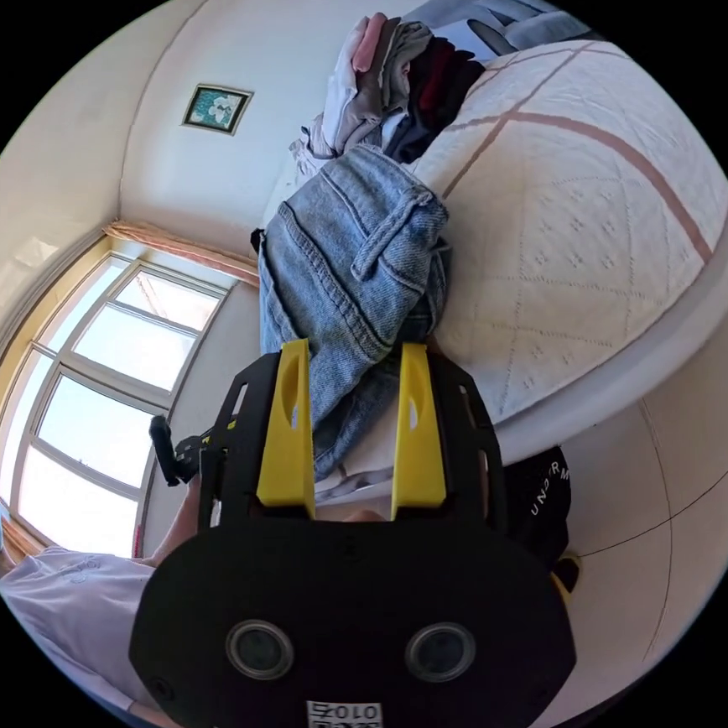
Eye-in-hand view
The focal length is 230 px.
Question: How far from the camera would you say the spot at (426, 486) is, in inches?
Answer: 2.5 inches

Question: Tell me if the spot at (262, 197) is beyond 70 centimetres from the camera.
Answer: yes

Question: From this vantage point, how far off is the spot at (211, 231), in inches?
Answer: 71.5 inches

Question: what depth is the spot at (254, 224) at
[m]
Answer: 1.868 metres

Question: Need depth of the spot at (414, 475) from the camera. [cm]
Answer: 6.5 centimetres

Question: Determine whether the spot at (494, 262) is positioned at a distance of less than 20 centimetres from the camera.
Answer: yes

